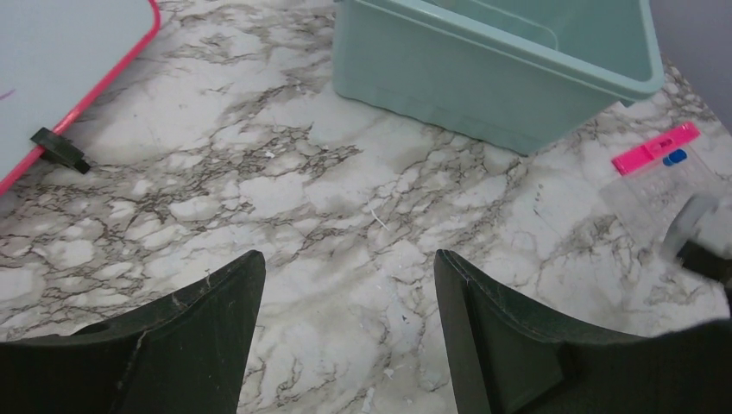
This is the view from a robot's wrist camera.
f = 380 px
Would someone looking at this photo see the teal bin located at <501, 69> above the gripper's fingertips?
Yes
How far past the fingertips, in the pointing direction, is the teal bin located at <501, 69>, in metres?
0.206 m
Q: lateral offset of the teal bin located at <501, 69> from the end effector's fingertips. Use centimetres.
Right by 11.9 cm
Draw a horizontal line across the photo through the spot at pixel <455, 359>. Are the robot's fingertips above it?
Yes
